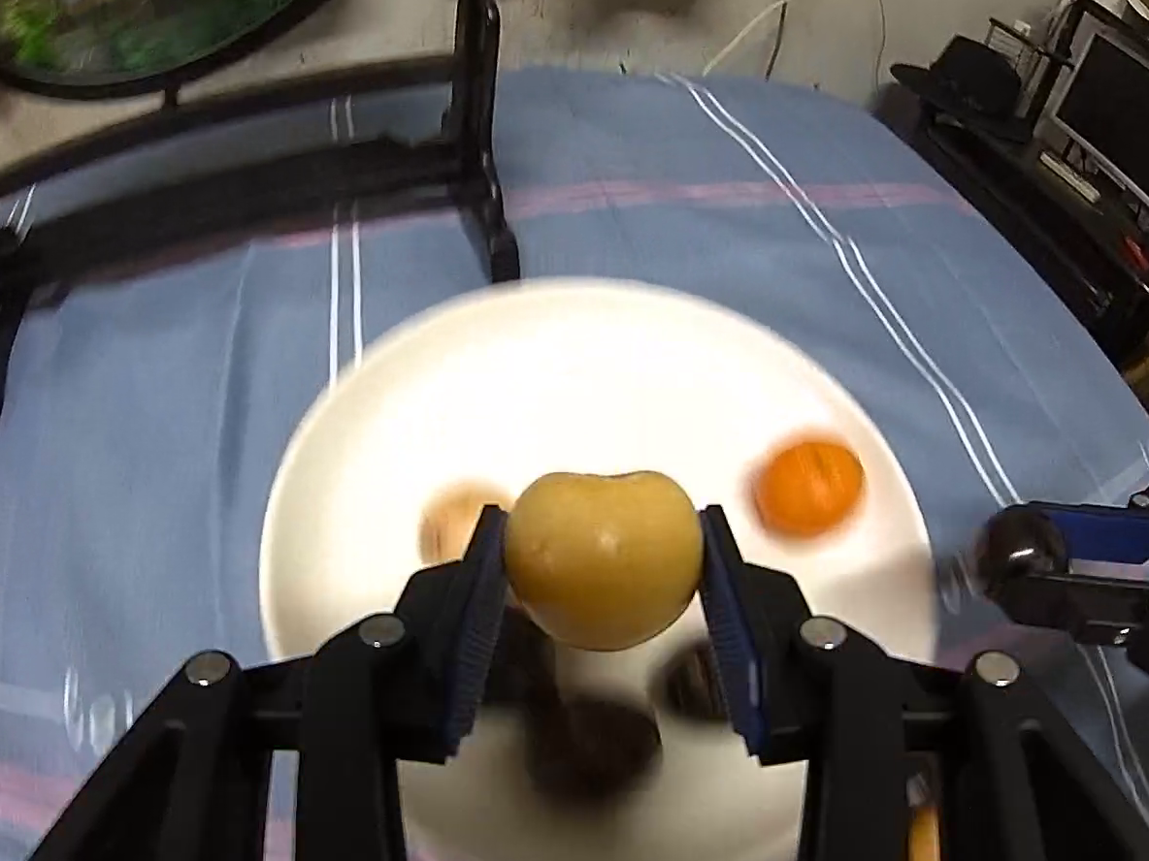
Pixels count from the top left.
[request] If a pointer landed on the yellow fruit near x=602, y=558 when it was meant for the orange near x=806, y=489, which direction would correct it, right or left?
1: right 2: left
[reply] 1
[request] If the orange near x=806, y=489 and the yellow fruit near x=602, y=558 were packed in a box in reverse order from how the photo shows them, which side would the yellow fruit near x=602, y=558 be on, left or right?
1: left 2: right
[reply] 2
